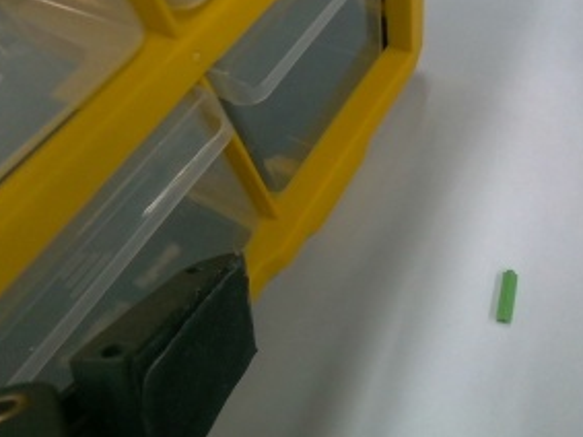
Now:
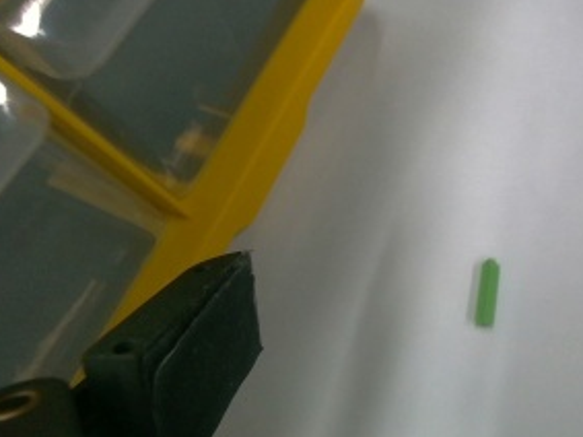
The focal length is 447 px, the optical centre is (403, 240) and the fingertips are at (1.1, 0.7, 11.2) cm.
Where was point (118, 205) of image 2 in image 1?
[234, 202]
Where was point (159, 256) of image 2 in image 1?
[252, 248]
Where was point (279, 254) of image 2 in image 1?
[339, 256]
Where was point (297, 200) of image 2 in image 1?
[355, 215]
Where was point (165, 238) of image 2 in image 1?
[258, 233]
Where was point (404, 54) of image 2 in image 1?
[446, 109]
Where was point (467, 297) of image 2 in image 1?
[489, 301]
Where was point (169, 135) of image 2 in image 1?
[263, 156]
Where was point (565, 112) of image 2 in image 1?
[573, 159]
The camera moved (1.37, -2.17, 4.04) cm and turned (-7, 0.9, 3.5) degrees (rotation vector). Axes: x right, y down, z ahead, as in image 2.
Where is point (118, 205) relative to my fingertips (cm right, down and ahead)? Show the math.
In image 1: (234, 202)
Lens distortion: small
Without the rotation = (234, 202) rotated by (7, -0.9, -3.5) degrees = (219, 157)
Parallax in x = 219 - 118 = 101 px
Pixels from centre = 219 - 403 = -184 px
Depth = (focal length · move right - pixels from centre · move ahead) / parallax = (447 · 1.37 - (-184) · 4.04) / 101 = (612.39 - (-743.36)) / 101 = 1355.75 / 101 = 13.4 cm
Right of the camera = (x - centre x) · depth / focal length = (118 - 403) · 13.4 / 447 = -8.5 cm
Down from the camera = (y - centre y) · depth / focal length = (205 - 240) · 13.4 / 447 = -1.0 cm
Offset = (right, down, depth) - fingertips = (-8.5, -1.0, 13.4) - (1.1, 0.7, 11.2) = (-9.6, -1.7, 2.2) cm
Between the fingers? no
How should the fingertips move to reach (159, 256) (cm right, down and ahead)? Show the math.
In image 1: (252, 248)
Lens distortion: small
Without the rotation = (252, 248) rotated by (7, -0.9, -3.5) degrees = (243, 203)
Parallax in x = 243 - 159 = 84 px
Pixels from centre = 243 - 403 = -160 px
Depth = (focal length · move right - pixels from centre · move ahead) / parallax = (447 · 1.37 - (-160) · 4.04) / 84 = (612.39 - (-646.4)) / 84 = 1258.79 / 84 = 15.0 cm
Right of the camera = (x - centre x) · depth / focal length = (159 - 403) · 15.0 / 447 = -8.2 cm
Down from the camera = (y - centre y) · depth / focal length = (256 - 240) · 15.0 / 447 = 0.5 cm
Offset = (right, down, depth) - fingertips = (-8.2, 0.5, 15.0) - (1.1, 0.7, 11.2) = (-9.3, -0.2, 3.8) cm
Between the fingers? no
